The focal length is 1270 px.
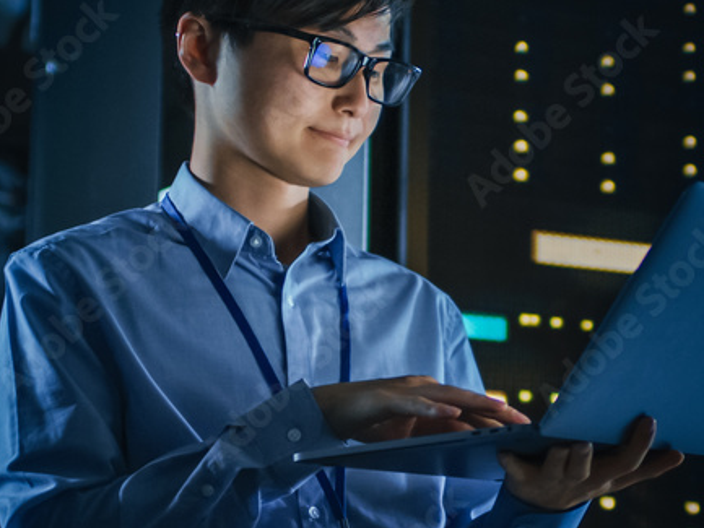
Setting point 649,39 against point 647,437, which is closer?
point 647,437

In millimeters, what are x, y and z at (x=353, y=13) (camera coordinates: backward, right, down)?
(-1383, 3, -271)

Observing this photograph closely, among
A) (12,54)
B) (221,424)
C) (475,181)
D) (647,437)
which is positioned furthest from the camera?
(12,54)

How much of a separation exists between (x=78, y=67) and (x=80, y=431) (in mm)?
1023

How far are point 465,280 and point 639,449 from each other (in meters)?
0.70

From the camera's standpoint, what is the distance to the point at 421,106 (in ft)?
5.77

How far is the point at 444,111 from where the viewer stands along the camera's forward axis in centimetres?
179

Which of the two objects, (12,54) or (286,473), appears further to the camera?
(12,54)

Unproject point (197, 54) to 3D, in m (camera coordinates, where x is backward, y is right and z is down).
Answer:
(-1.44, -0.17, -0.23)

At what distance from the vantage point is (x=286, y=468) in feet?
3.76

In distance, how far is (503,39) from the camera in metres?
1.87

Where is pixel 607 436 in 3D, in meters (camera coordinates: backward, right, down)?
(-1.09, 0.22, 0.15)

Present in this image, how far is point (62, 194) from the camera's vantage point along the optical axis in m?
2.12

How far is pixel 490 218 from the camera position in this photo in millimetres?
1810

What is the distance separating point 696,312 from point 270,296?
1.70ft

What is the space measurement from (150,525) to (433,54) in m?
0.91

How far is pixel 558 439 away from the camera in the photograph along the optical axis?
1.06 m

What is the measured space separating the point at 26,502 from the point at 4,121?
7.86ft

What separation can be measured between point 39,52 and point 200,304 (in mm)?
1051

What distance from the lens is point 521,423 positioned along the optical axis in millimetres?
1087

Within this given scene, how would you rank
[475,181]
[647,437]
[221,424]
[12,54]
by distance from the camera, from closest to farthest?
[647,437] → [221,424] → [475,181] → [12,54]

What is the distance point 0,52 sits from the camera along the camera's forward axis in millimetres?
3375

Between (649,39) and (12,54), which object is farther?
(12,54)
